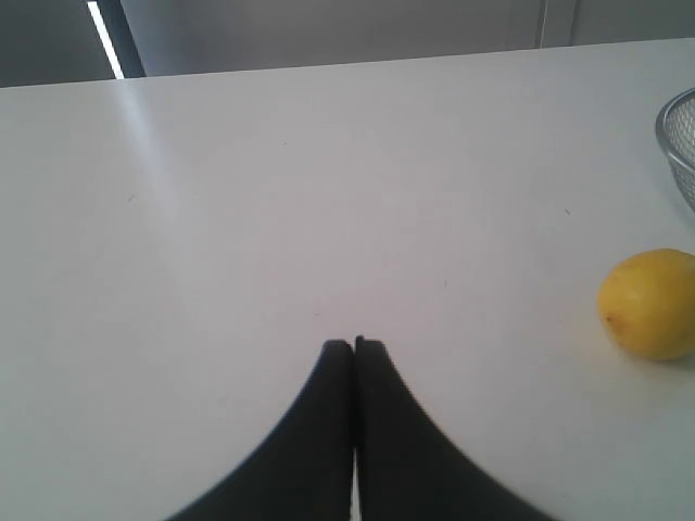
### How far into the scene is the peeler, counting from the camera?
I can't see the peeler here.

### So how far is the surface at column 542, row 436 from the surface at column 206, row 353?
18.8 centimetres.

### From this vantage point, how far off is the lemon?
26.7 centimetres.

